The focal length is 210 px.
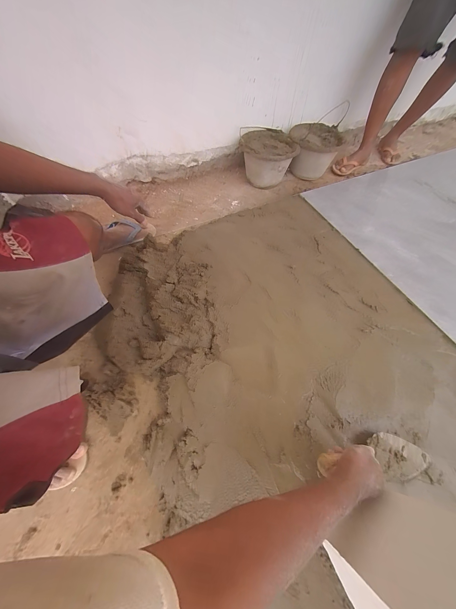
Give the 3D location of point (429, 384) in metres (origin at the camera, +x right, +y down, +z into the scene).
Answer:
(0.526, 0.210, 0.555)

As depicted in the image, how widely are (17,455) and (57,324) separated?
30.1 cm

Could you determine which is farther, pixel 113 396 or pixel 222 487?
pixel 113 396

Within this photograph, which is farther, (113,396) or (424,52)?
(424,52)

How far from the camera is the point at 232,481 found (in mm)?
446

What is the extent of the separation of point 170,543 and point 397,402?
1.885 feet

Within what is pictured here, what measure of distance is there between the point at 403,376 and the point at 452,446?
0.526 feet

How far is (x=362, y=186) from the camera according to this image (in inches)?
38.45

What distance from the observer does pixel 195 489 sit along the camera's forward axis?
43.8cm

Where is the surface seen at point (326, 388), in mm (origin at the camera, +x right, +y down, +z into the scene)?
(253, 215, 545)

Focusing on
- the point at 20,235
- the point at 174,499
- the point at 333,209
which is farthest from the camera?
the point at 333,209

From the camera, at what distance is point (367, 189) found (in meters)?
0.956

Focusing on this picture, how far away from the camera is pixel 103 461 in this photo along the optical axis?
49.1cm

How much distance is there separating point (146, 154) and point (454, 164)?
1486 mm

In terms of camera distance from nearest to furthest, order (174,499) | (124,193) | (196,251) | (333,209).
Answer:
1. (174,499)
2. (124,193)
3. (196,251)
4. (333,209)

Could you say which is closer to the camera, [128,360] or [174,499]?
[174,499]

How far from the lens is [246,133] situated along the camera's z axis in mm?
948

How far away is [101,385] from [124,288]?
26.8cm

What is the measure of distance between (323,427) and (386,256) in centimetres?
63.5

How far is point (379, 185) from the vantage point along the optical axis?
0.978 meters

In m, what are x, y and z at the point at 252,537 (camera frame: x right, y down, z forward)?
(0.027, 0.254, 0.233)

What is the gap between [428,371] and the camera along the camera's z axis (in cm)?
57.2

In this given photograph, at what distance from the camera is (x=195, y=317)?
61.7 cm
